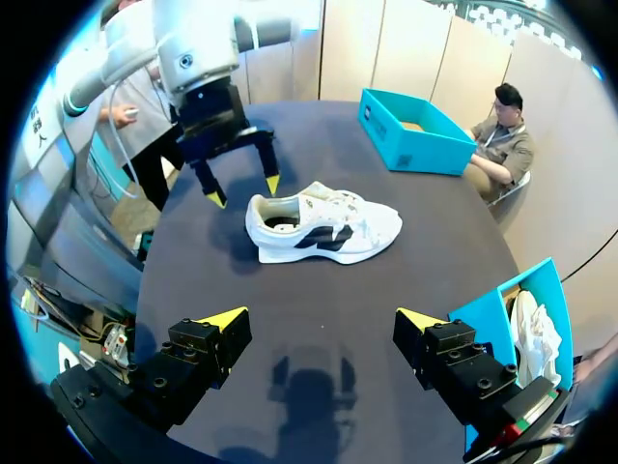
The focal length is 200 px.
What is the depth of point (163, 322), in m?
0.281
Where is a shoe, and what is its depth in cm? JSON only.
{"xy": [323, 225], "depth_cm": 32.0}
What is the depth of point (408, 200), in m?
0.482
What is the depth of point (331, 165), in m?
0.534
